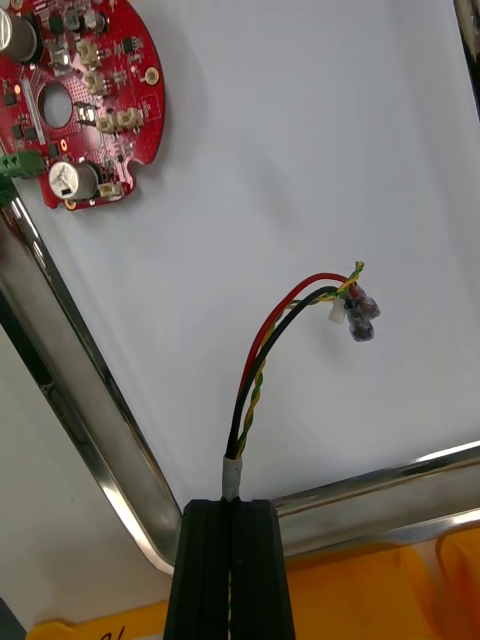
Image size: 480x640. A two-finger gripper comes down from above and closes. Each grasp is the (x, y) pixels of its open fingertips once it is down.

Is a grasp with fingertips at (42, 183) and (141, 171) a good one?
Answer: Yes

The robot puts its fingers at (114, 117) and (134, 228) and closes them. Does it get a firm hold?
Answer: No

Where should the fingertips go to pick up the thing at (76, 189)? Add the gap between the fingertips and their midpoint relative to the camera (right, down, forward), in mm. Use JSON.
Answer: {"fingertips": [[86, 135], [95, 223]], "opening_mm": 38, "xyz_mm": [-64, -63, 178]}

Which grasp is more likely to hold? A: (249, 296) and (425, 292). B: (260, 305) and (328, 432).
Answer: A

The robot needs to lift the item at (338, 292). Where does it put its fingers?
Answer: [[308, 323], [390, 275]]

